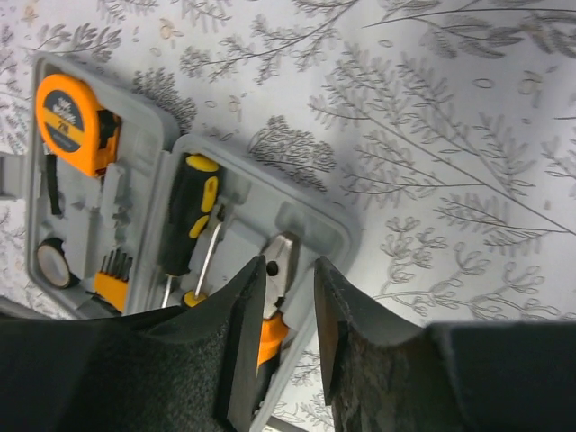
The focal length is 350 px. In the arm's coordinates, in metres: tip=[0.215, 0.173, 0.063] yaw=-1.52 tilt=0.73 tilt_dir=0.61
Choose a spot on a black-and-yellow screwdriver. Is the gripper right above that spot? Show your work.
Black-and-yellow screwdriver: at (196, 180)
Spot straight below the gripper: (329, 231)
Gap right in the picture ≈ -0.074 m
Gap up in the picture ≈ 0.026 m
Picture right, in the arm's axes = (cos(yaw), sin(yaw)) = (cos(-1.52), sin(-1.52)) = (0.051, -0.999)
Picture up, in the arm's axes = (-sin(yaw), cos(yaw)) = (0.999, 0.051)
Move = gap right × picture right + gap up × picture up = -0.074 × (0.051, -0.999) + 0.026 × (0.999, 0.051) = (0.022, 0.075) m
Goal = tip + move = (0.215, 0.173) + (0.022, 0.075) = (0.237, 0.248) m
Distance to move = √(0.022² + 0.075²) = 0.078 m
Lined up (within 0.02 m)? 0.078 ≥ 0.02, so no
